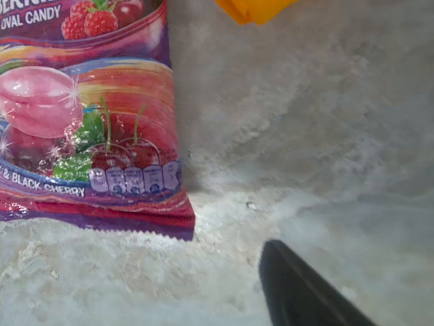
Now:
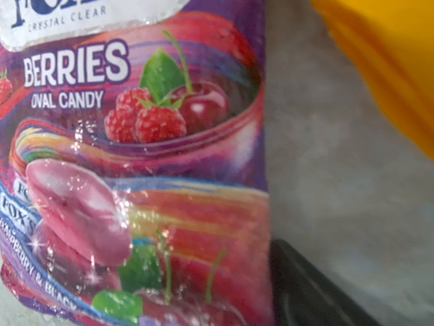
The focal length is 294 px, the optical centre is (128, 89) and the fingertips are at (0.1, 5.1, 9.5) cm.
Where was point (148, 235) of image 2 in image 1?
[94, 102]
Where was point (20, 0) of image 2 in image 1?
out of view
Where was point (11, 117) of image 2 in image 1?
out of view
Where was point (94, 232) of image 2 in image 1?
[54, 114]
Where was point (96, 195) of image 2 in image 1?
[55, 84]
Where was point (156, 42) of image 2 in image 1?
out of view
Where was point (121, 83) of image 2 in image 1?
out of view
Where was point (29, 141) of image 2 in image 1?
out of view
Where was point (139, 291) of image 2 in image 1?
[88, 149]
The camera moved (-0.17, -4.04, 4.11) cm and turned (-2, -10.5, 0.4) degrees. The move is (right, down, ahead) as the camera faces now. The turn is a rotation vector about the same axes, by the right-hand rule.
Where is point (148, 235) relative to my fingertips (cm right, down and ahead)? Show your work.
Match in image 1: (94, 102)
Lens distortion: small
Without the rotation = (94, 102) rotated by (2, 10.5, -0.4) degrees = (148, 92)
Disparity in y = 92 - 235 = -143 px
Pixels from centre = 92 - 89 = 3 px
Depth = (focal length × move down - pixels from centre × move ahead) / disparity = (294 × (-4.04) - 3 × 4.11) / (-143) = (-1187.76 - 12.33) / (-143) = -1200.09 / (-143) = 8.4 cm
Right of the camera ≈ 0.6 cm
Down from the camera ≈ 3.9 cm
From the fingertips = (right, down, depth) - fingertips = (0.6, 3.9, 8.4) - (0.1, 5.1, 9.5) = (0.5, -1.2, -1.1) cm
Between the fingers? maybe
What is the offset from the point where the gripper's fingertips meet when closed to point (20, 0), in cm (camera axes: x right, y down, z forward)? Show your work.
Match in image 1: out of view, so can't triangulate
Depth by eye ≈ 11.6 cm
Right of the camera ≈ -4.2 cm
Down from the camera ≈ -3.3 cm
From the fingertips = (right, down, depth) - fingertips = (-4.2, -3.3, 11.6) - (0.1, 5.1, 9.5) = (-4.3, -8.4, 2.1) cm
Between the fingers? no
